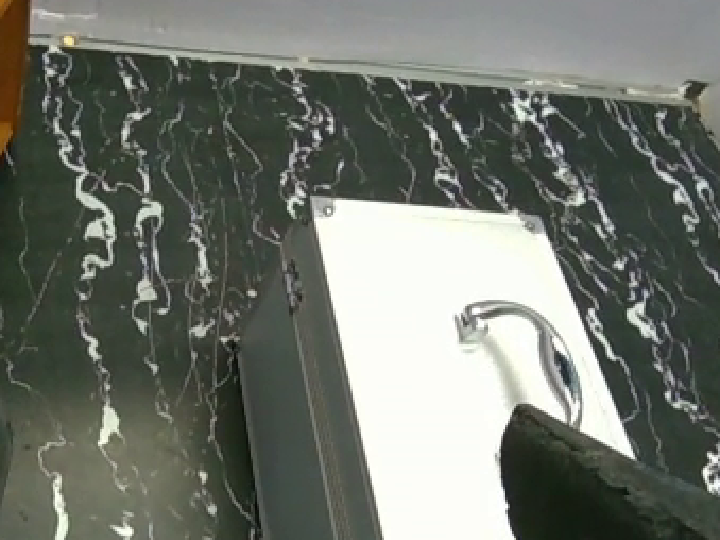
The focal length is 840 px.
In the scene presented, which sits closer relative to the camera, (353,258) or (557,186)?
(353,258)

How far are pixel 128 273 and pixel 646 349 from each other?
1.467 ft

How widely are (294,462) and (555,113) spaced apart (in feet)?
1.888

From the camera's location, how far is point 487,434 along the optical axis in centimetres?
42.1

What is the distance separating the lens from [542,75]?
943mm

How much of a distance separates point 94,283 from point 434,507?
0.303 meters

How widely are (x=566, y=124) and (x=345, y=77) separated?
0.813 feet

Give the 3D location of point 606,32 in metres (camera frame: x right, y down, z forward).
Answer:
(0.262, -0.254, 0.945)

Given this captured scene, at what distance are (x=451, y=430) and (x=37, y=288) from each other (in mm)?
305

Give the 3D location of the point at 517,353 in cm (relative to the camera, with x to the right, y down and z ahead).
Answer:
(8.4, 4.6, 46.1)

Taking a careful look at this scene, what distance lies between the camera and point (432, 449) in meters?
0.403

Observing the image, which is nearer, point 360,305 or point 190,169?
point 360,305

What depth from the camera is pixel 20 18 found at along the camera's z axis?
518 millimetres

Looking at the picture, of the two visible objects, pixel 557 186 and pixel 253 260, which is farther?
pixel 557 186

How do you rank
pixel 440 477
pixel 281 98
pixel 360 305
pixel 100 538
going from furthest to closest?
1. pixel 281 98
2. pixel 100 538
3. pixel 360 305
4. pixel 440 477

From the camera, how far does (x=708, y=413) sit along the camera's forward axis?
731mm

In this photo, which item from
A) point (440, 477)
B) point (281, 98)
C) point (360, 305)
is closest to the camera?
point (440, 477)

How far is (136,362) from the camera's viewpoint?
0.545 meters

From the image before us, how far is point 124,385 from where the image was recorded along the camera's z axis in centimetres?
53.2

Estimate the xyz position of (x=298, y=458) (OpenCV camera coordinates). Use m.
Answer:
(-0.034, 0.104, 0.456)

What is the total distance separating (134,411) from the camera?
524 millimetres

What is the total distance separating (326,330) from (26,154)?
31.8 cm

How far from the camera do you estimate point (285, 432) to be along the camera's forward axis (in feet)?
1.567
